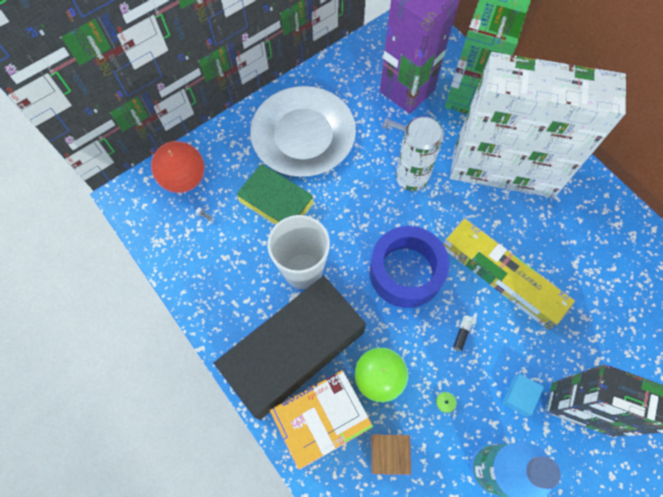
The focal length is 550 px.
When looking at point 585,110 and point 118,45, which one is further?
point 118,45

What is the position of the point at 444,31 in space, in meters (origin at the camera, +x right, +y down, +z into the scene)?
(0.164, -0.314, 0.789)

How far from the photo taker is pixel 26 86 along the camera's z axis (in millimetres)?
829

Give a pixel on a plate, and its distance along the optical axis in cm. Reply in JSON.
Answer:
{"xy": [303, 130], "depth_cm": 90.4}

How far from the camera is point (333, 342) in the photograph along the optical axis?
2.348 feet

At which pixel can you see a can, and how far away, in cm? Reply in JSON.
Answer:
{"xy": [419, 153], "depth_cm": 75.8}

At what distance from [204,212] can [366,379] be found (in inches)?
14.11

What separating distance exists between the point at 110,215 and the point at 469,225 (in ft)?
1.81

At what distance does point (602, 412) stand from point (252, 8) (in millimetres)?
863

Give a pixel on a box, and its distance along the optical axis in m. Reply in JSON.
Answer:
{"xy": [483, 38], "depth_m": 0.760}

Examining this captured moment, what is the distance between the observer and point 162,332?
1.74 m

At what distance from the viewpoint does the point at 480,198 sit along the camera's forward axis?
86.3cm

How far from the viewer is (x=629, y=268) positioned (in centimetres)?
81.9

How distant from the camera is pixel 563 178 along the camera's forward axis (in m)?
0.81

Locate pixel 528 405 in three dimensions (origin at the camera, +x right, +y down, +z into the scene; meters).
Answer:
(0.262, 0.208, 0.725)

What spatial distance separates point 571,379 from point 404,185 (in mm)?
363

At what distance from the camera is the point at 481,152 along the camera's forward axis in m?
0.79

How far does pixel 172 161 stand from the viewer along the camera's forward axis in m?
0.81
